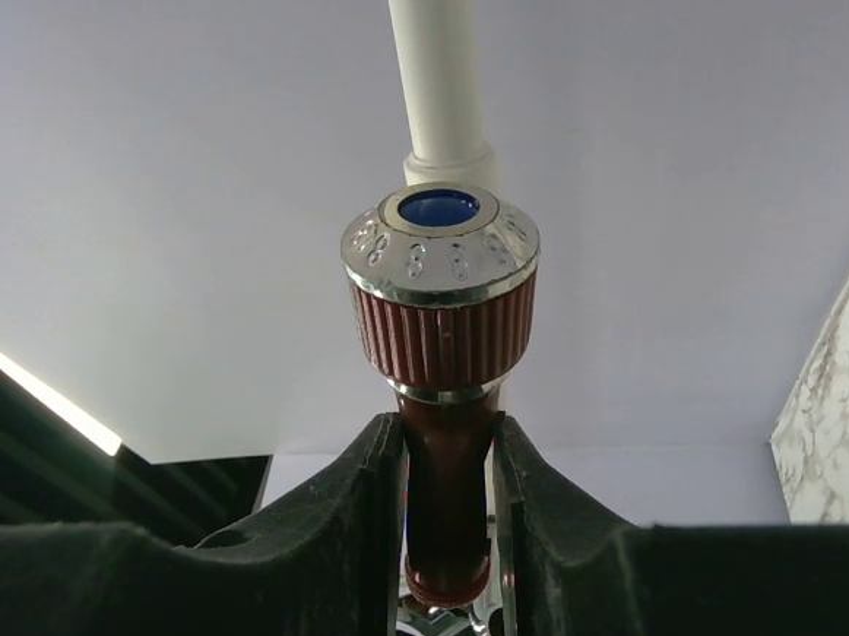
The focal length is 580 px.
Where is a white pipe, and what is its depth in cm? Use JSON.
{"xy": [440, 81], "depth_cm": 18.0}
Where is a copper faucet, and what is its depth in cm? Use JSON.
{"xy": [442, 313], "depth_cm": 10.2}
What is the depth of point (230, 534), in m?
0.076
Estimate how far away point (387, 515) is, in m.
0.119
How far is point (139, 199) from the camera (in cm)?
63.4
